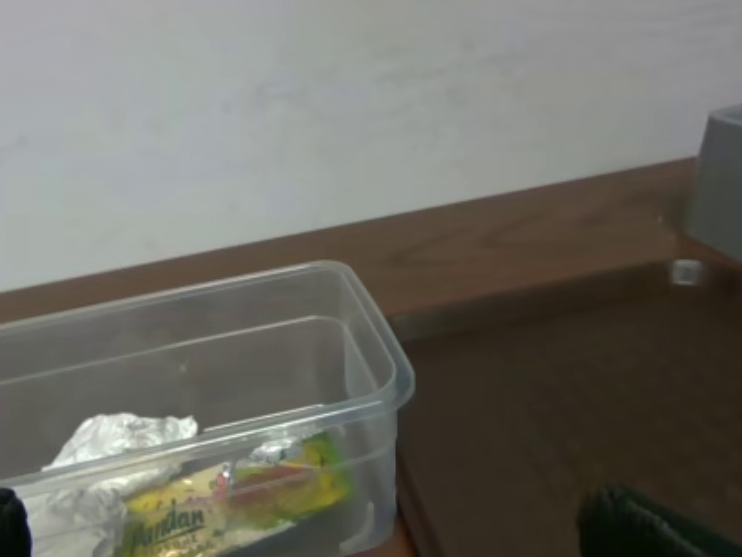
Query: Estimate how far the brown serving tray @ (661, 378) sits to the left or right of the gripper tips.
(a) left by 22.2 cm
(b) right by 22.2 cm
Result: b
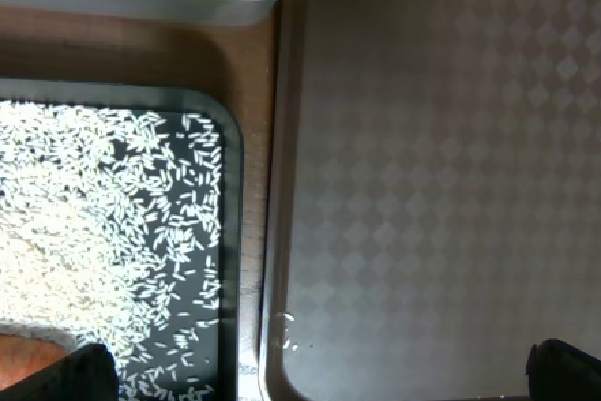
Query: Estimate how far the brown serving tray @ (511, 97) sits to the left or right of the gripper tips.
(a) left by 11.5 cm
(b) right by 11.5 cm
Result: b
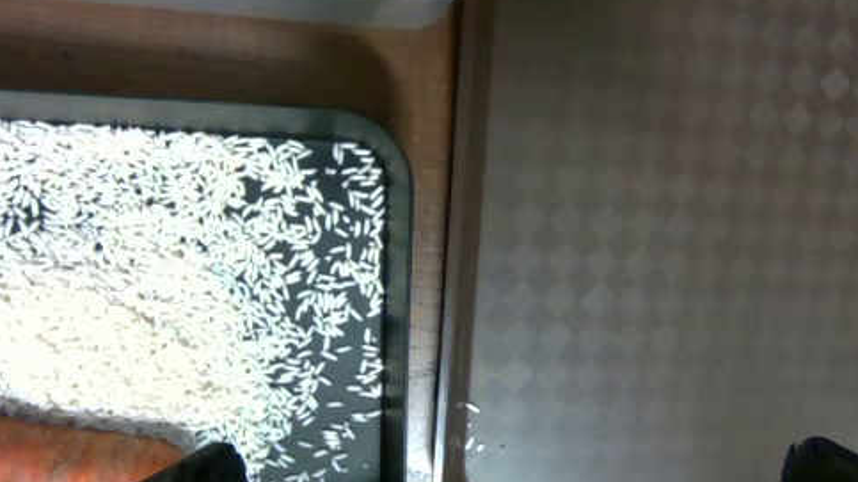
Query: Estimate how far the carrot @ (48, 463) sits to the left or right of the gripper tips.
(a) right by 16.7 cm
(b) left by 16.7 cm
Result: b
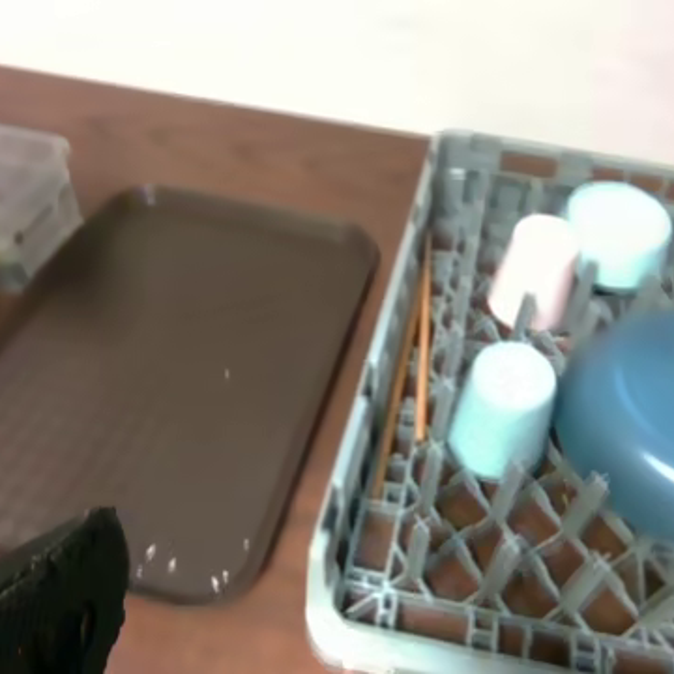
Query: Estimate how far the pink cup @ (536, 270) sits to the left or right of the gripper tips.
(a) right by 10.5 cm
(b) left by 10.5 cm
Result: a
